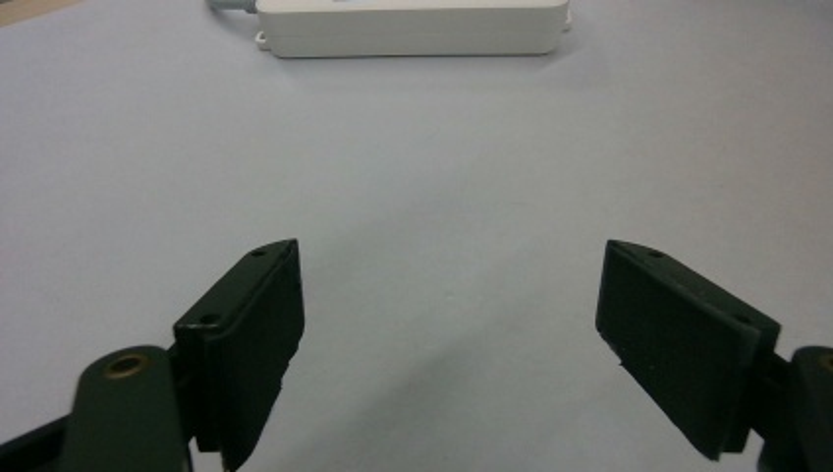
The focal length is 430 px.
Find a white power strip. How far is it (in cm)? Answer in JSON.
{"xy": [313, 28], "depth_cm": 22.9}
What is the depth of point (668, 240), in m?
0.171
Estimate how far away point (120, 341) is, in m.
0.158
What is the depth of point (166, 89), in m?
0.240
